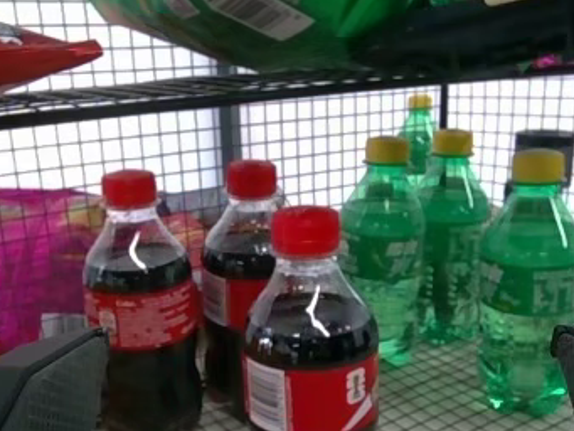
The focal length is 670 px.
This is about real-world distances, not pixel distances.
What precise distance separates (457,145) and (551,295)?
5.42 inches

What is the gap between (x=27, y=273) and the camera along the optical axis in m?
0.468

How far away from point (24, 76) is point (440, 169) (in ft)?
1.153

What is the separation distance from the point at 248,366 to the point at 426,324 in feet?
0.786

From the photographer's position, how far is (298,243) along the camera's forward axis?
0.922 ft

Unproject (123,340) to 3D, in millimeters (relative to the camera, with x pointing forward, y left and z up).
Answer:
(354, 89, -69)

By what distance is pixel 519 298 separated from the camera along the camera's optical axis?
38.3 cm

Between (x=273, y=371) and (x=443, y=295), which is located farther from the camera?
(x=443, y=295)

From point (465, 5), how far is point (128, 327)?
0.229 m

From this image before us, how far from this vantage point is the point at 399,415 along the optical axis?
41.3cm

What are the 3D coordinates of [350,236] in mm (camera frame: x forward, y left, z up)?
(444, -42, -15)

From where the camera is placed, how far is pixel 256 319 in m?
0.290

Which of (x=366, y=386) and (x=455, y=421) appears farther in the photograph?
(x=455, y=421)

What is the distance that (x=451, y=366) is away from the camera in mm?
468

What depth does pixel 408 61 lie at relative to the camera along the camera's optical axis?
0.830 ft

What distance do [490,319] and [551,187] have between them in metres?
0.084

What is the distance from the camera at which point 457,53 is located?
245mm

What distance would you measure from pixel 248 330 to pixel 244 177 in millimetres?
113

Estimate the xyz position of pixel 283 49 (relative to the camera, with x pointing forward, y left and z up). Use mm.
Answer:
(266, 2, 64)

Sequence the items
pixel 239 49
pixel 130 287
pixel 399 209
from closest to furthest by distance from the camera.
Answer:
pixel 239 49 → pixel 130 287 → pixel 399 209

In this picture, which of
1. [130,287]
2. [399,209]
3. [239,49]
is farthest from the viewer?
[399,209]

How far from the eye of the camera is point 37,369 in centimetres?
7.9
